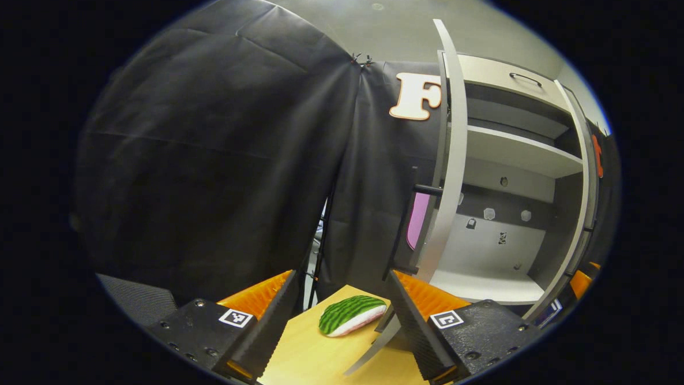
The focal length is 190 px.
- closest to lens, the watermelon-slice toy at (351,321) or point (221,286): point (221,286)
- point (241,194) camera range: 16.3 inches
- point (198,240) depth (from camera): 12.9 inches
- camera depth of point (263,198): 18.2 inches
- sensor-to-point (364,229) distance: 28.4 inches
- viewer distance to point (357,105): 29.4 inches
